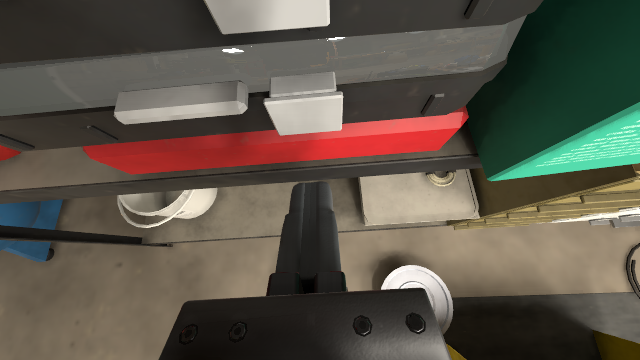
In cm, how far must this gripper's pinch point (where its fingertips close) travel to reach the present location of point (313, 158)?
8.5

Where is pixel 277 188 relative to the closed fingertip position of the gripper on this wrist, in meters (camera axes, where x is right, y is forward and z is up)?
(-0.164, 0.802, -0.026)

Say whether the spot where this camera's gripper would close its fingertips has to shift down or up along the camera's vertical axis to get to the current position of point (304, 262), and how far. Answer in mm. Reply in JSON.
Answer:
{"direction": "down", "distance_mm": 23}

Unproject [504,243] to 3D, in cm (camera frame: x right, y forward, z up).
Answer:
(74.3, 95.0, -25.6)

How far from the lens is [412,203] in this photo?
648 mm

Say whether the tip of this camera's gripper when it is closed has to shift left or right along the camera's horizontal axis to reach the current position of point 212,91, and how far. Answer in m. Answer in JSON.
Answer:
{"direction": "left", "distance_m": 0.051}

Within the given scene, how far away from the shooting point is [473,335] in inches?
33.87

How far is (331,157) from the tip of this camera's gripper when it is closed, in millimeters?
87

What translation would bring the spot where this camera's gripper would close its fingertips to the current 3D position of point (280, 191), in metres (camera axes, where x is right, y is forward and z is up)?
(-0.151, 0.798, -0.038)

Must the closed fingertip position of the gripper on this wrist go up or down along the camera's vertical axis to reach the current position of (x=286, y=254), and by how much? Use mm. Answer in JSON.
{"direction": "down", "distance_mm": 21}

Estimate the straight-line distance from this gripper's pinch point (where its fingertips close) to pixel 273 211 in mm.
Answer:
803

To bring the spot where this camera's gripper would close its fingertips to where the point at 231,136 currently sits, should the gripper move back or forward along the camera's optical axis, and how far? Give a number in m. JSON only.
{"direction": "forward", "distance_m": 0.046}

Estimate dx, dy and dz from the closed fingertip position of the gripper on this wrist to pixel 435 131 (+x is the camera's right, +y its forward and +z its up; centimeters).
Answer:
(9.0, 4.5, 4.4)

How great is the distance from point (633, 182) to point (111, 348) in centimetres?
154.5

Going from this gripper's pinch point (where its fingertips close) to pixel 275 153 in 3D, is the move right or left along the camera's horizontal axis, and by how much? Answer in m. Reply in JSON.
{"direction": "left", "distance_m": 0.033}

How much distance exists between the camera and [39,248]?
1.018 m

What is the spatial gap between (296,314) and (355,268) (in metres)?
0.966

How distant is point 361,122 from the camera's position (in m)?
0.171

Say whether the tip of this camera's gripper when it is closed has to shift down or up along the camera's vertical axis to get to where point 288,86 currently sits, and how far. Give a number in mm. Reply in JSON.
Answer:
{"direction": "up", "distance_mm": 55}

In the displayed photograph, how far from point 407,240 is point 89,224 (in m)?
1.439
